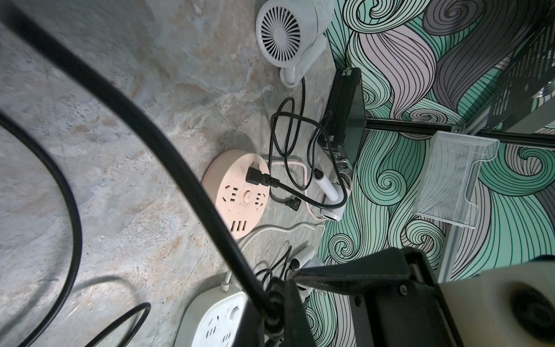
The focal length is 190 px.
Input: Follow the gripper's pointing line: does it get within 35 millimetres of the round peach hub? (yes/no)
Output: No
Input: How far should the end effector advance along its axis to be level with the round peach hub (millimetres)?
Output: About 141 millimetres.
